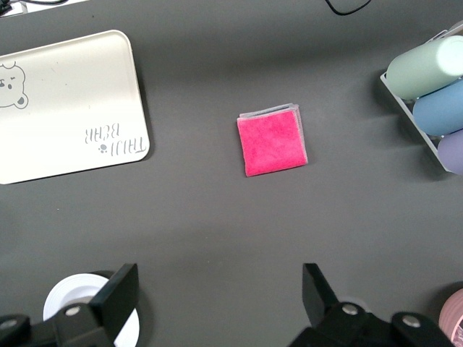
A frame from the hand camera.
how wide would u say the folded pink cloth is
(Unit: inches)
About 4.6 inches across.
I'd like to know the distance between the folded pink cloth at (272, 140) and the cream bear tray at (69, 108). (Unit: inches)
About 17.2 inches apart.
